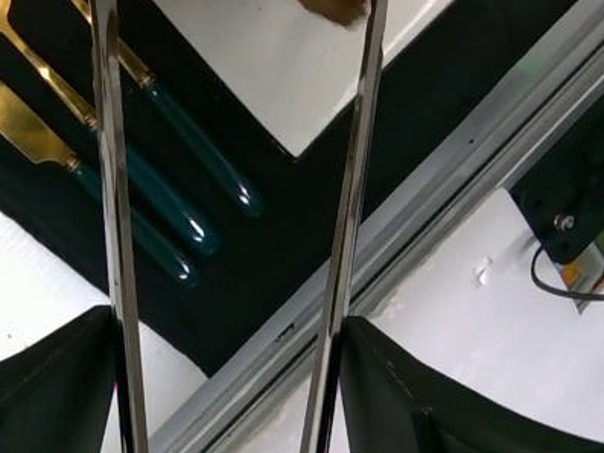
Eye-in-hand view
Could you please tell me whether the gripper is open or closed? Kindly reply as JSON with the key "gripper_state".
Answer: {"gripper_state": "open"}
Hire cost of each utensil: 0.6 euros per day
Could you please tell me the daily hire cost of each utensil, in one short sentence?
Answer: Each utensil costs 0.6 euros per day to hire.
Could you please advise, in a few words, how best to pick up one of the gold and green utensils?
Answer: Grip it gently by the handle.
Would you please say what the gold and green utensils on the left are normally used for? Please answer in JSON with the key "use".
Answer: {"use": "eating food"}
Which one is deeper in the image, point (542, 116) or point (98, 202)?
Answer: point (542, 116)
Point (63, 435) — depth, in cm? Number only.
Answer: 10.3
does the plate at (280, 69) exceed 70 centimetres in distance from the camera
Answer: no
